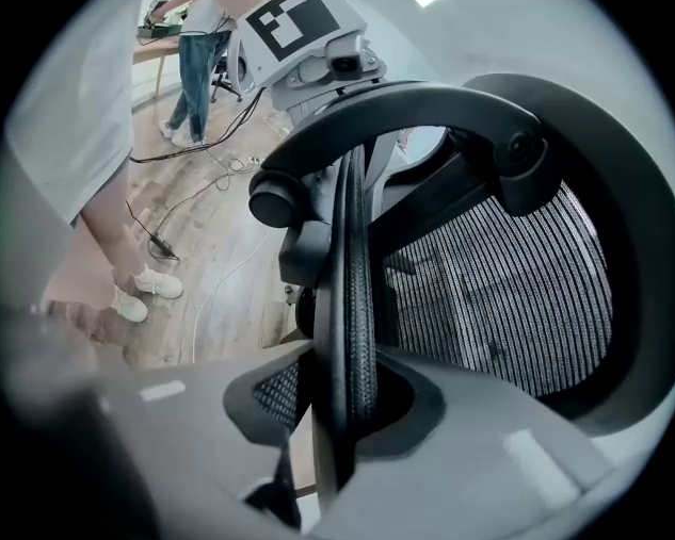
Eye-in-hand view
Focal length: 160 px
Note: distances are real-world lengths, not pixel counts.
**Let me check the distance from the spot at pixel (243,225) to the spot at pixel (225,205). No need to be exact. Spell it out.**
One hundred ninety-four millimetres

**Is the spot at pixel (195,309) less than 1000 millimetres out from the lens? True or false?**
True

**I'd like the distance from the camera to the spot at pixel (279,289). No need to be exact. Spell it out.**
Nine hundred eighty-five millimetres

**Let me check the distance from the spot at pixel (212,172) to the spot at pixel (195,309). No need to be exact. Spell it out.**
Nine hundred fifty-eight millimetres

